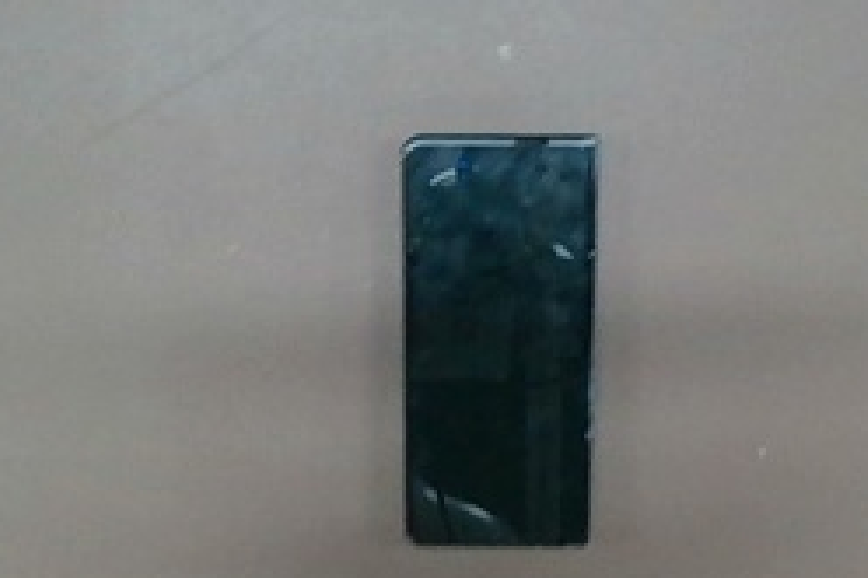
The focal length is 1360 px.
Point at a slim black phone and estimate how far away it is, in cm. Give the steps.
Pixel: (495, 204)
Edge pixels: (500, 138), (500, 544)
Span in pixels = 544 - 138 = 406 px
Physical span ~ 15.5 cm
Distance = focal length * physical span / span in pixels = 1360 * 15.5 / 406 = 51.9 cm
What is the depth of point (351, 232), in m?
0.51
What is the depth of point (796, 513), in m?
0.54
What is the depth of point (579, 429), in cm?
51.9
